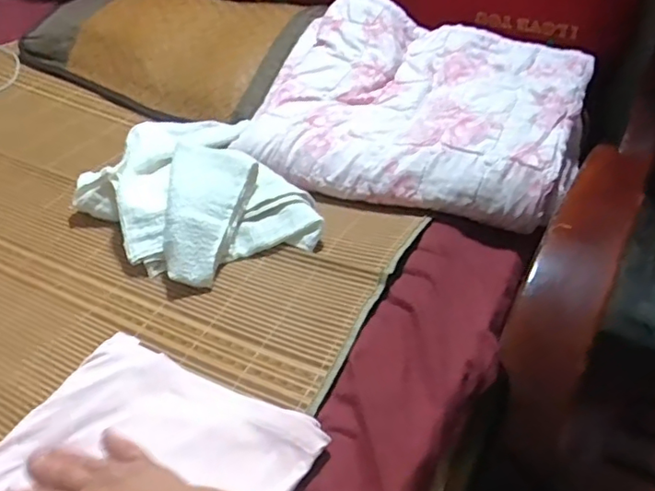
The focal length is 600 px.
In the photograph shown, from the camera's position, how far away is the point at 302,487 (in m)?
0.50

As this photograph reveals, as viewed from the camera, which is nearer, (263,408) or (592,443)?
(263,408)

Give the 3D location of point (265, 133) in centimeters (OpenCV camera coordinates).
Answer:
(-8.6, -15.7, 83.7)

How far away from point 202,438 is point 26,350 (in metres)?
0.24

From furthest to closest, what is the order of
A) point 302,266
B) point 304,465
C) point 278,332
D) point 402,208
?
point 402,208 → point 302,266 → point 278,332 → point 304,465

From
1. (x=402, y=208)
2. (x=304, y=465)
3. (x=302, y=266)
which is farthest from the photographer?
(x=402, y=208)

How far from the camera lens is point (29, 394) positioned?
59.6 centimetres

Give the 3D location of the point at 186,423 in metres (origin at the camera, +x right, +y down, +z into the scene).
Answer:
(-0.129, 0.163, 0.541)

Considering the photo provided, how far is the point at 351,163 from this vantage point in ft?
2.57

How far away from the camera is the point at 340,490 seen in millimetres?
499

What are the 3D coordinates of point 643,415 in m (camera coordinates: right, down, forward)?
(0.356, 0.192, 0.673)

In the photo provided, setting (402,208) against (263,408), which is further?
(402,208)

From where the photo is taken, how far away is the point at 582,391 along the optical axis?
0.66 metres

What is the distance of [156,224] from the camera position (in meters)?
0.72

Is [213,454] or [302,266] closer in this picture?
[213,454]

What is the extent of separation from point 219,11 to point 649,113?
73.8 centimetres

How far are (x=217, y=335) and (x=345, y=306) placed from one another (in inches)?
5.45

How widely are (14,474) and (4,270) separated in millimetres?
320

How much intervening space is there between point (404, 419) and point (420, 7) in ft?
2.44

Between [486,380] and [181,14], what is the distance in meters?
0.86

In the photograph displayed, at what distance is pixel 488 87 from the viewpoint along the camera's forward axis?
827 millimetres

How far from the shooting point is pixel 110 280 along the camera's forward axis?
710 mm

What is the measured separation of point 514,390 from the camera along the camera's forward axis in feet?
1.73
